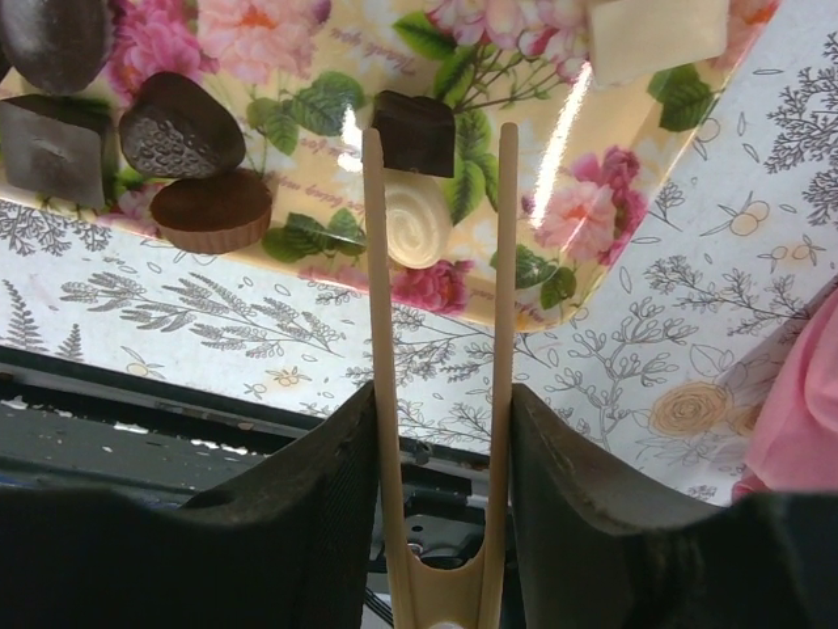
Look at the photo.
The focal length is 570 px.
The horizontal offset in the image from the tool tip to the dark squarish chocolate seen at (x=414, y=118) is 0.009 metres left.
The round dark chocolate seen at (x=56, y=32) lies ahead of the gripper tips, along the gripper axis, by 0.063 metres.
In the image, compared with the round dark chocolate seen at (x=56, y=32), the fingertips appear lower.
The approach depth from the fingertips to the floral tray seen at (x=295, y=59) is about 0.082 metres.
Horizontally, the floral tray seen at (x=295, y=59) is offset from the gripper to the left.
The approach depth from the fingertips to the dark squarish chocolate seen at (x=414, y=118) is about 0.067 metres.
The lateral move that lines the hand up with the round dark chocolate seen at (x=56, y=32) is 0.097 metres left.
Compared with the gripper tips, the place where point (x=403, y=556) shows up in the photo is lower.
